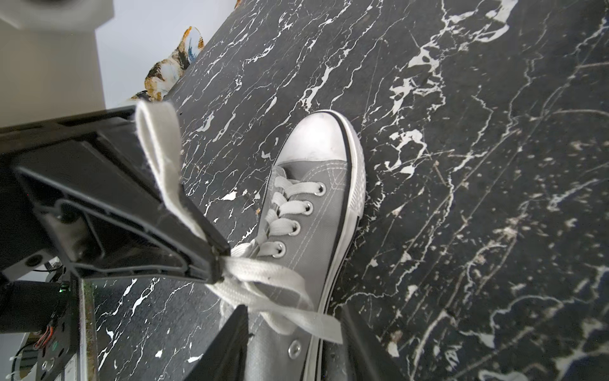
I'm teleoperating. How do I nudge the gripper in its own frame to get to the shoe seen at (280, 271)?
Left 1.2cm, up 1.2cm, forward 1.2cm.
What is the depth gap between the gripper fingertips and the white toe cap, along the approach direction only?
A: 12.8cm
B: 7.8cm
A
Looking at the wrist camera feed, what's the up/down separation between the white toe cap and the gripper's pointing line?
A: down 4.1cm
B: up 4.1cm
B
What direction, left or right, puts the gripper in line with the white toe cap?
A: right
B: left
A
